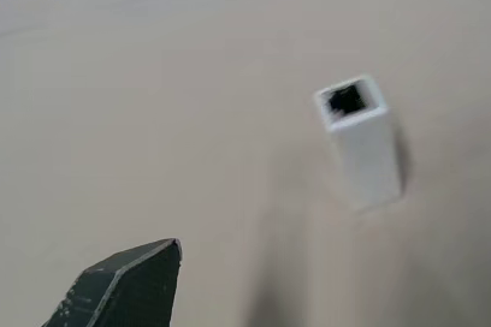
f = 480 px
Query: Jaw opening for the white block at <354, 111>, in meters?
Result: Maybe 0.016 meters.
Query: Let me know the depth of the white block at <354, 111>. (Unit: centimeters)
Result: Approximately 13.9 centimeters.
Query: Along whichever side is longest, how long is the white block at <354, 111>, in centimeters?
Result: I'd put the white block at <354, 111> at 3.8 centimeters.
